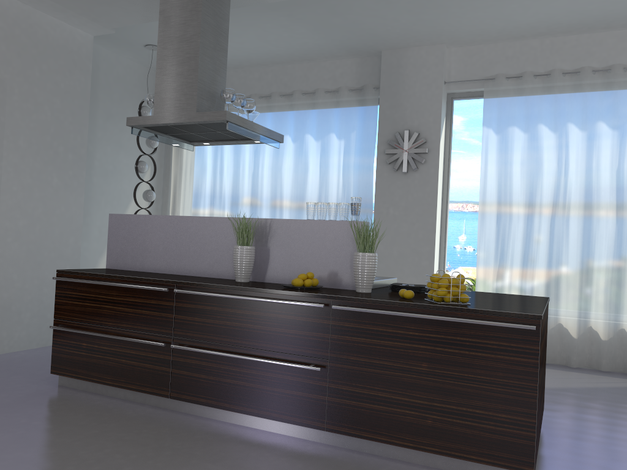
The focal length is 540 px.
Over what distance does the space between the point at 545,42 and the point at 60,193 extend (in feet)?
17.5

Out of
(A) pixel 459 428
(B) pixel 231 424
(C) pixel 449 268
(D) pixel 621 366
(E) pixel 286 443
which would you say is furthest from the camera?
(C) pixel 449 268

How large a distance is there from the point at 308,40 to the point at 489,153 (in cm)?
245

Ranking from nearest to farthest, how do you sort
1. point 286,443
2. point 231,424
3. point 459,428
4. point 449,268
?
point 459,428 < point 286,443 < point 231,424 < point 449,268

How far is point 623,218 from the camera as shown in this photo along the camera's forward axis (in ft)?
17.9

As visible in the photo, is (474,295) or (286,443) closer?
(286,443)

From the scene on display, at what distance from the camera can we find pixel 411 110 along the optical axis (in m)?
6.34

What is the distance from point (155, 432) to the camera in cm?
314

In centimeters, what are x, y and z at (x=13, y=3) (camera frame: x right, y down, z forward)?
(-270, -208, 487)

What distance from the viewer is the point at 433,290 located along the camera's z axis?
3.02 m

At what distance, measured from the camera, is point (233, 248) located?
3.90m

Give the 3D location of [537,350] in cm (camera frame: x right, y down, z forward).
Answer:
(107, 56, 260)

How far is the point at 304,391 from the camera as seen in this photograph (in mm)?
3105

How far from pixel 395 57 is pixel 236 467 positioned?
202 inches

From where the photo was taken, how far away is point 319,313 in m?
3.08

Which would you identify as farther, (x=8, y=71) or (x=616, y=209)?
(x=616, y=209)

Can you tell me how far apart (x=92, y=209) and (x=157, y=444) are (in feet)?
15.1

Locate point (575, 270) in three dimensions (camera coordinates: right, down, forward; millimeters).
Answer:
(2698, 369, 5596)

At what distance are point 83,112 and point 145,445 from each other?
3.89 metres

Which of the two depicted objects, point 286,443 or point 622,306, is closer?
point 286,443

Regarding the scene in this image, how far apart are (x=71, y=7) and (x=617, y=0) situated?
5009 millimetres

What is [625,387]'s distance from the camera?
487 cm

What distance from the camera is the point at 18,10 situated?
4924mm
